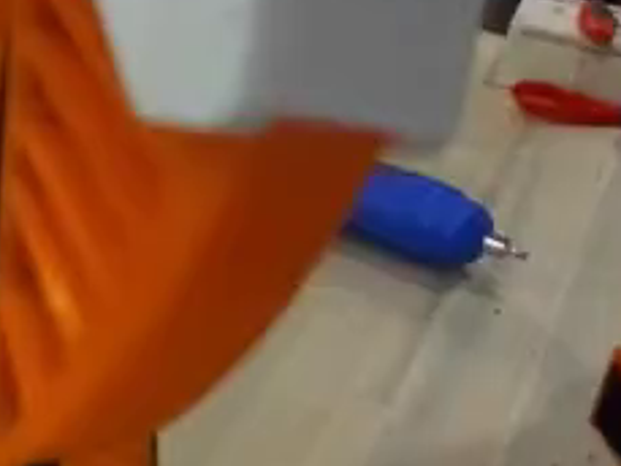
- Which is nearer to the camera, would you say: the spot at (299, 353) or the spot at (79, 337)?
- The spot at (79, 337) is nearer.
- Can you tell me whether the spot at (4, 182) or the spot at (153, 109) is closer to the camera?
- The spot at (153, 109) is closest.
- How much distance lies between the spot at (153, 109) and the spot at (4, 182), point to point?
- Roughly 4 centimetres.
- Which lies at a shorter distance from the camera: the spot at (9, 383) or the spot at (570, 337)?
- It's the spot at (9, 383).
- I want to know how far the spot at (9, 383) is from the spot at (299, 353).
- approx 35 centimetres
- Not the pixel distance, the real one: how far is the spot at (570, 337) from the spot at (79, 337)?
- Looks like 45 centimetres.
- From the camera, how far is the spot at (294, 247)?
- It's about 12 centimetres away.
